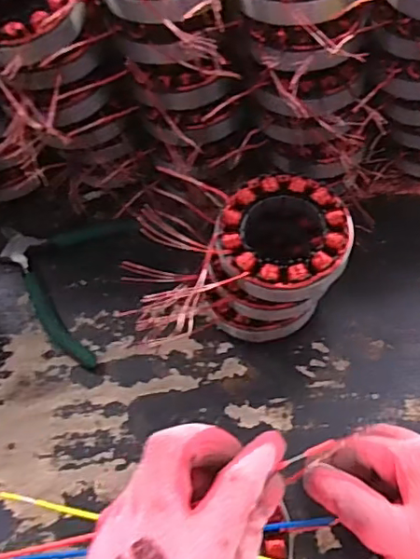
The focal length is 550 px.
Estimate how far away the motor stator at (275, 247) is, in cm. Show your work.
Edges: (215, 239), (354, 239)
Real size ≈ 9.2 cm
Size in pixels = 354 - 215 = 139 px
Depth = focal length * real size / size in pixels = 550 * 9.2 / 139 = 36.4 cm
